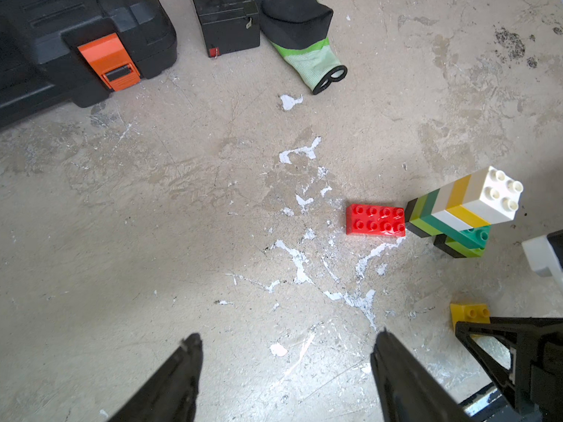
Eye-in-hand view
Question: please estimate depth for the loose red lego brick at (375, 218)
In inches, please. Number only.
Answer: 10.9

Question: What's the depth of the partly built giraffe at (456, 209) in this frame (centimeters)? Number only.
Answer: 21.4

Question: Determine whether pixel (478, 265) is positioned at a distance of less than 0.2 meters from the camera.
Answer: nope

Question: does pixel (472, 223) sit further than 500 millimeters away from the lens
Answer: nope

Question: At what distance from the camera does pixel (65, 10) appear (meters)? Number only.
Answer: 0.229

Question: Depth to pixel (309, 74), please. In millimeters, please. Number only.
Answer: 310

